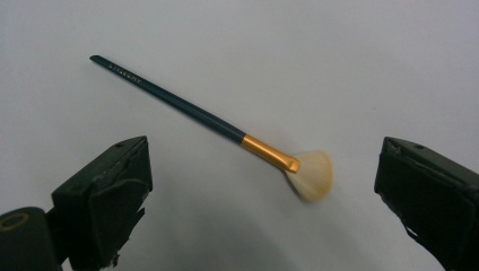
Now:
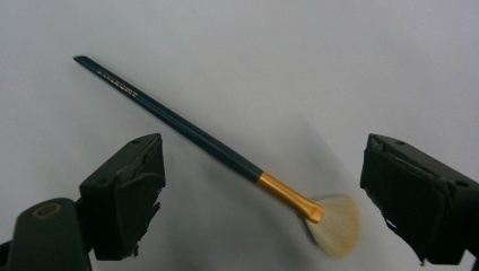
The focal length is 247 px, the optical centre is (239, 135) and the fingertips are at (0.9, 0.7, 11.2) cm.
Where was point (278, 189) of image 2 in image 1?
[260, 147]
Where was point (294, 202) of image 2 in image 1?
[274, 157]
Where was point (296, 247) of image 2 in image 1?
[280, 197]
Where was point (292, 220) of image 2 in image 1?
[275, 175]
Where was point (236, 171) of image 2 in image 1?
[225, 136]
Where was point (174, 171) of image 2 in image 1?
[176, 144]
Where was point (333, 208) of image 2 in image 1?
[309, 160]
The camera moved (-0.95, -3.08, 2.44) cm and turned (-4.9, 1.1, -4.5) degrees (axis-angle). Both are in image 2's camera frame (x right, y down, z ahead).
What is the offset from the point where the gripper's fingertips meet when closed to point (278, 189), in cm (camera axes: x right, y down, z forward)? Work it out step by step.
Match in image 1: (260, 147)
Lens distortion: small
With the camera's turn undone = (260, 147) rotated by (4.9, -1.1, 4.5) degrees = (255, 127)
Disparity in y = 127 - 189 = -62 px
Pixels from centre = 127 - 135 = -8 px
Depth = (focal length * move down - pixels from centre * move ahead) / disparity = (247 * (-3.08) - (-8) * 2.44) / (-62) = (-760.76 - (-19.52)) / (-62) = -741.24 / (-62) = 12.0 cm
Right of the camera = (x - centre x) * depth / focal length = (278 - 239) * 12.0 / 247 = 1.9 cm
Down from the camera = (y - centre y) * depth / focal length = (189 - 135) * 12.0 / 247 = 2.6 cm
Offset = (right, down, depth) - fingertips = (1.9, 2.6, 12.0) - (0.9, 0.7, 11.2) = (1.0, 1.9, 0.8) cm
Between the fingers? no
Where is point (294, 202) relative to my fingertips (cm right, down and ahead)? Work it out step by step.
Match in image 1: (274, 157)
Lens distortion: small
With the camera's turn undone = (274, 157) rotated by (4.9, -1.1, 4.5) degrees = (268, 138)
Disparity in y = 138 - 202 = -64 px
Pixels from centre = 138 - 135 = 3 px
Depth = (focal length * move down - pixels from centre * move ahead) / disparity = (247 * (-3.08) - 3 * 2.44) / (-64) = (-760.76 - 7.32) / (-64) = -768.08 / (-64) = 12.0 cm
Right of the camera = (x - centre x) * depth / focal length = (294 - 239) * 12.0 / 247 = 2.7 cm
Down from the camera = (y - centre y) * depth / focal length = (202 - 135) * 12.0 / 247 = 3.3 cm
Offset = (right, down, depth) - fingertips = (2.7, 3.3, 12.0) - (0.9, 0.7, 11.2) = (1.8, 2.6, 0.8) cm
Between the fingers? no
